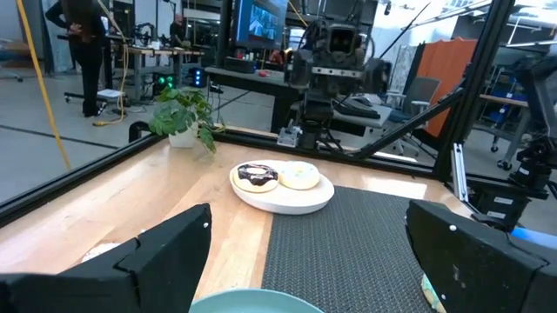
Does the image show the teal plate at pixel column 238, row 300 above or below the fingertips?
Below.
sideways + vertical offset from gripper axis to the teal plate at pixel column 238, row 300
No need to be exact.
Left: 5 centimetres and down: 17 centimetres.
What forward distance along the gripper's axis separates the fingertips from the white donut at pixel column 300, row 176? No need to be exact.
39 centimetres.
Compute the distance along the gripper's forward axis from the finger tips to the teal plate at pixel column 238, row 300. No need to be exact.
12 centimetres.
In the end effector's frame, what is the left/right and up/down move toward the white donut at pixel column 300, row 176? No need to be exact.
Right: 3 centimetres and down: 16 centimetres.
